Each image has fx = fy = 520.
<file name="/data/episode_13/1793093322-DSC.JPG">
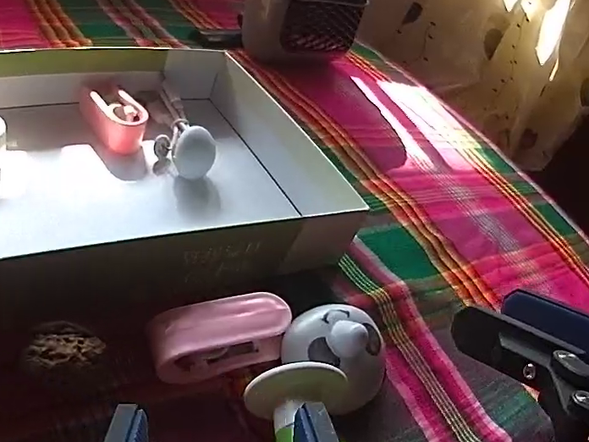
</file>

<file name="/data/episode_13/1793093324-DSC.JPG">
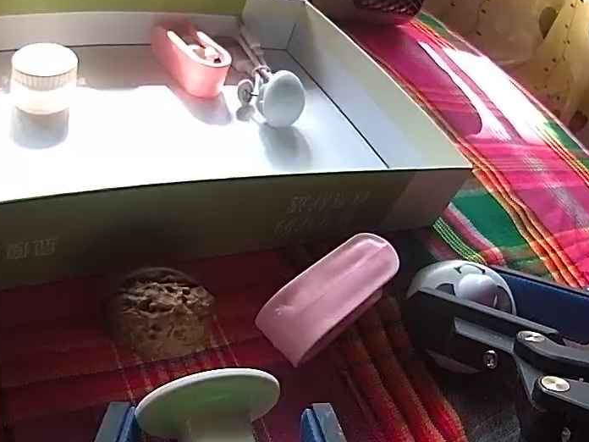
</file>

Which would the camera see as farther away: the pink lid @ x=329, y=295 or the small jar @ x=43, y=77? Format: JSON {"answer": "small jar"}
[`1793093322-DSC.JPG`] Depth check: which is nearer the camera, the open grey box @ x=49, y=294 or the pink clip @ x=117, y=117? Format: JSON {"answer": "open grey box"}
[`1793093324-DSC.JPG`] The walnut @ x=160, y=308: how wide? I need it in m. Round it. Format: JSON {"answer_m": 0.03}
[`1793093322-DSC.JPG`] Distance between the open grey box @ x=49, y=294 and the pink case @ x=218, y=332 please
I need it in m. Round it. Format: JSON {"answer_m": 0.06}
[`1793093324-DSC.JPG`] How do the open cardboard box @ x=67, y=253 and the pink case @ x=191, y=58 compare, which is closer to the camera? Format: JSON {"answer": "open cardboard box"}
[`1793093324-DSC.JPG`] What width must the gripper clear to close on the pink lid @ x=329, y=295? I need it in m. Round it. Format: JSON {"answer_m": 0.02}
